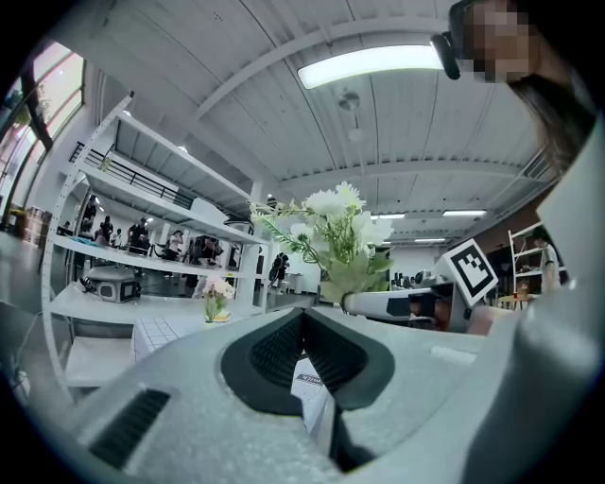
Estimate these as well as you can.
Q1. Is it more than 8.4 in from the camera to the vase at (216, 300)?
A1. Yep.

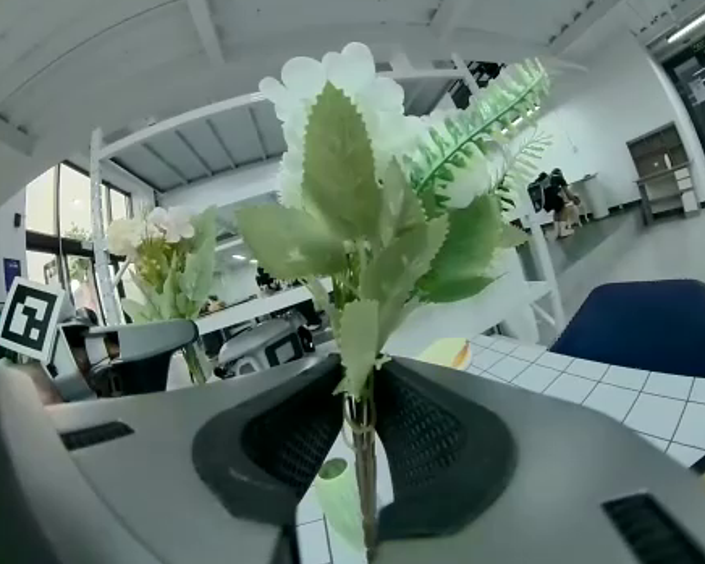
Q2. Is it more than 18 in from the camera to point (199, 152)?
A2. Yep.

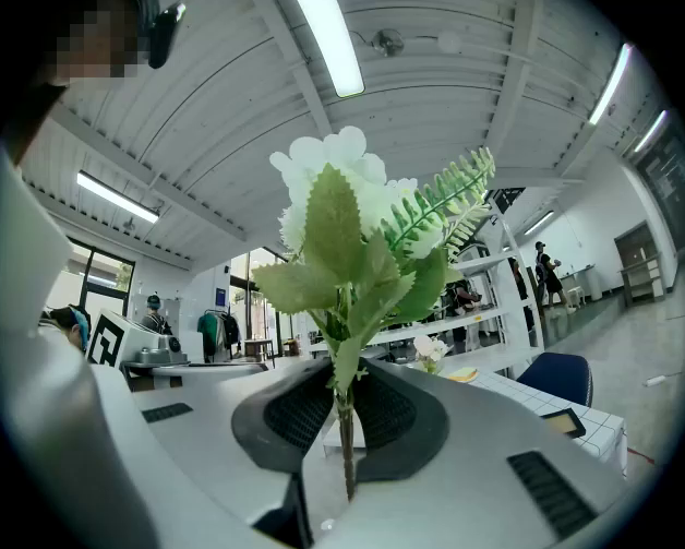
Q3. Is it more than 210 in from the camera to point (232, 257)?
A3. Nope.

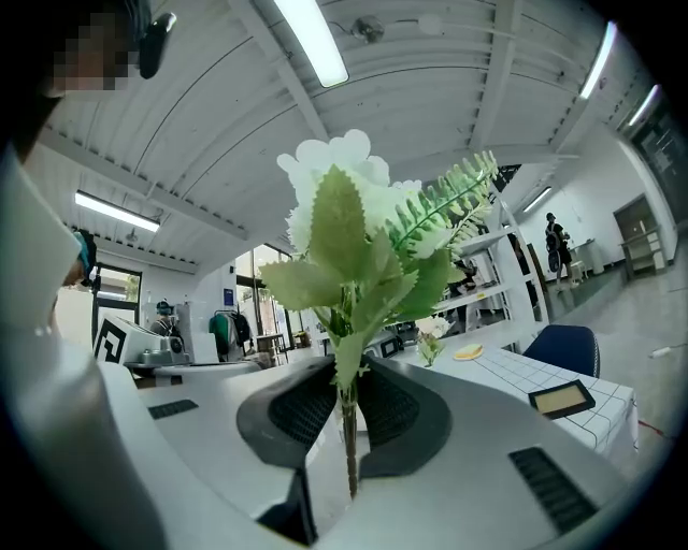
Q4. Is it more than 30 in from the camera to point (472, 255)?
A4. Yep.

